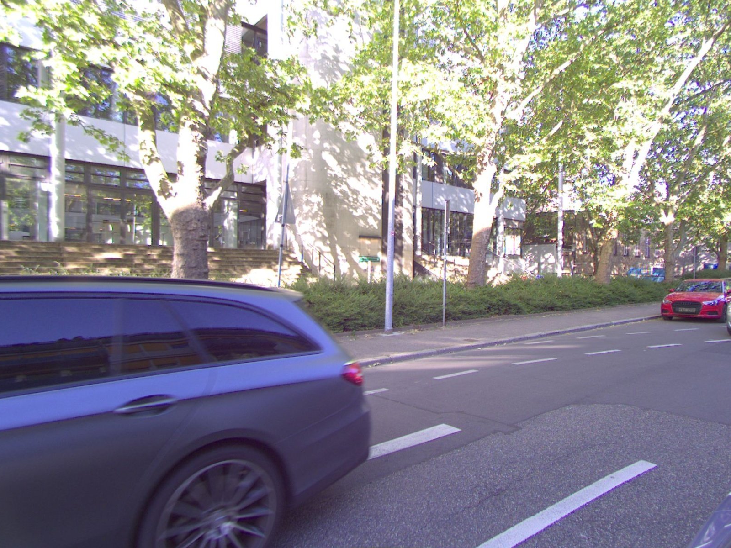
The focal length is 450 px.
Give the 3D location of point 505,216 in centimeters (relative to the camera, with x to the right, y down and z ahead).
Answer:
(1104, -434, 3534)

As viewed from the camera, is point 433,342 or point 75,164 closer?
point 433,342

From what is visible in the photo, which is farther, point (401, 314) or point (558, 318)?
point (558, 318)

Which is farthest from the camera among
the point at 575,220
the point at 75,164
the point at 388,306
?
the point at 575,220

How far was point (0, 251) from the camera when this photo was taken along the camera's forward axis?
12.8m

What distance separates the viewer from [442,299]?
40.3 feet

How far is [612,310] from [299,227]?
12667 millimetres

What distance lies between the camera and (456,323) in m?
12.1

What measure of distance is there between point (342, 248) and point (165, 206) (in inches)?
449

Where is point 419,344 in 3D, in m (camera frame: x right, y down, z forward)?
(1.11, 1.38, 9.26)

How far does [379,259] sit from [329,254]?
9.16ft

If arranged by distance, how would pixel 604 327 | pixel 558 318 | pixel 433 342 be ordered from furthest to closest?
pixel 558 318, pixel 604 327, pixel 433 342

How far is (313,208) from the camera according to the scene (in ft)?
62.7

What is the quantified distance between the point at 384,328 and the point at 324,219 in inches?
374

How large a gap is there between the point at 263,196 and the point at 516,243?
866 inches

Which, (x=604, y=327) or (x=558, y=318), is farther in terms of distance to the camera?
(x=558, y=318)

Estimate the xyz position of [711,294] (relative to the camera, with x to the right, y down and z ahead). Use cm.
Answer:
(1128, 63, 1446)

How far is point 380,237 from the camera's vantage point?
21008mm

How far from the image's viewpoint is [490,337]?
1032cm

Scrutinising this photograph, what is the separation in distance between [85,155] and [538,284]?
1785 centimetres

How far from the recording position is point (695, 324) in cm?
1347

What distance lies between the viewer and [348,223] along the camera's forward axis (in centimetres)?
1991

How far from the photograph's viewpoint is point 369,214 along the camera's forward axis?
67.6 ft
